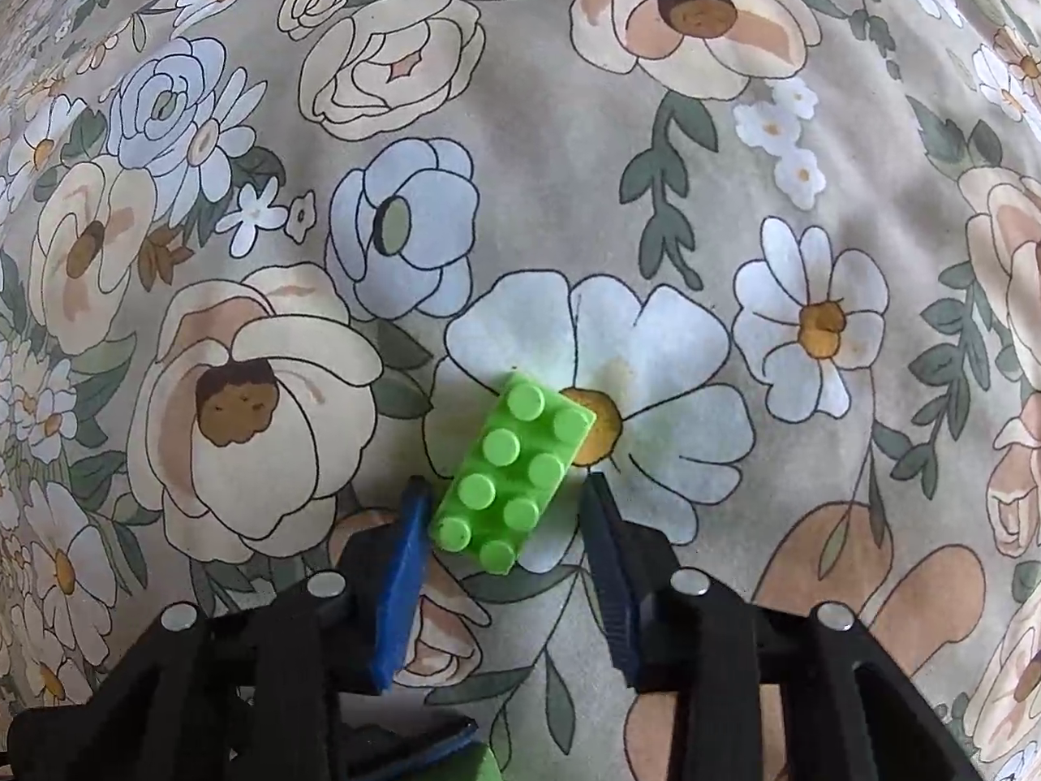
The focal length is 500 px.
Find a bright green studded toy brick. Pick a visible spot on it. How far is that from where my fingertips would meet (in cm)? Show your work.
Where the fingertips would meet: at (509, 507), depth ≈ 12.9 cm
Bright green studded toy brick: at (508, 477), depth ≈ 10.3 cm
Ahead = object depth - fingertip depth = 10.3 - 12.9 = -2.6 cm
Right of the fingertips ≈ 0.0 cm
Down from the fingertips ≈ -1.4 cm
Distance = √(ahead² + right² + down²) = √((-2.6)² + 0.0² + (-1.4)²) = 3.0 cm
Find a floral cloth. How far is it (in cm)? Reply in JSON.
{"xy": [769, 148], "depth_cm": 11.6}
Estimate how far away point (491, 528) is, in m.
0.104
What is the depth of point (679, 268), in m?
0.117
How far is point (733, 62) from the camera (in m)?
0.119
